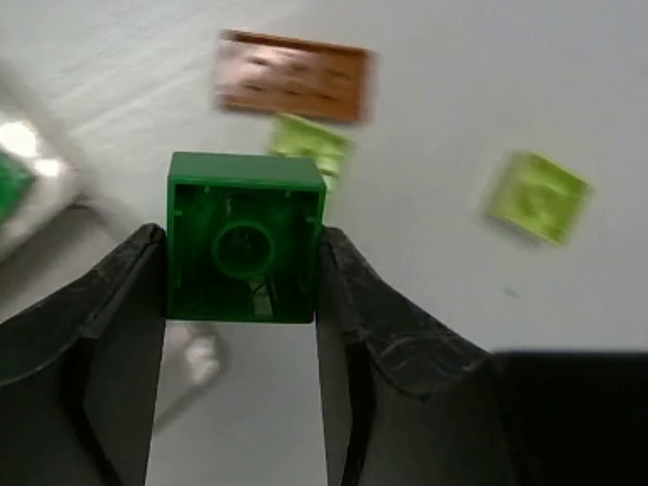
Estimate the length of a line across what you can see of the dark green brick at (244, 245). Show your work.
Real size ~ 3.5 cm
Edge pixels: (241, 321), (248, 155)
Size in the image = sqrt((248 - 241)**2 + (321 - 155)**2) = 166 px
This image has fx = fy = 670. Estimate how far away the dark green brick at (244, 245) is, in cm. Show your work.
Distance = focal length * real size / size in the image = 670 * 3.5 / 166 = 14.1 cm
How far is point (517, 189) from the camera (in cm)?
28.6
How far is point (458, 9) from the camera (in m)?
0.301
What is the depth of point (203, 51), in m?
0.288
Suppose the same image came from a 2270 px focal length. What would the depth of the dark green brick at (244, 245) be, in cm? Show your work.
Distance = focal length * real size / size in the image = 2270 * 3.5 / 166 = 47.9 cm
